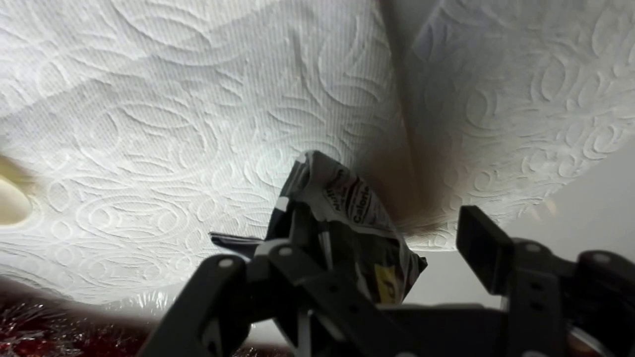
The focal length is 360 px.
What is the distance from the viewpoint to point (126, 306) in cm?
32.8

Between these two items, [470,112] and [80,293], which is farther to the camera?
[80,293]

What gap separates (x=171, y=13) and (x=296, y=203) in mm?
86

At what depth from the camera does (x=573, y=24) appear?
155 millimetres

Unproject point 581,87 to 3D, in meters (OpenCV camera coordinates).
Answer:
(0.133, -0.048, 0.186)

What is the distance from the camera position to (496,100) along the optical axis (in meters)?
0.184

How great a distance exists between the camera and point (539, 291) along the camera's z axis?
0.092 m

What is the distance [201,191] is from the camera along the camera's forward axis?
20.4 cm

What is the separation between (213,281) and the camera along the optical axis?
104 millimetres

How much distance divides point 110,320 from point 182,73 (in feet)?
1.010

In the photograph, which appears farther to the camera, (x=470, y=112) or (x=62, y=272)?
(x=62, y=272)

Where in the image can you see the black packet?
[367,243]

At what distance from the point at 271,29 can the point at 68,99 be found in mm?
85

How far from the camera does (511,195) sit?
0.266 metres

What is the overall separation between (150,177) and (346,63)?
11.4 cm

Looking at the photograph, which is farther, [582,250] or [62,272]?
[582,250]

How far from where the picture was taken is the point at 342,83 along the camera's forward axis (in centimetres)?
15.4

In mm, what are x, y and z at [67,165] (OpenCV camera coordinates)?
(-118, -7, 170)
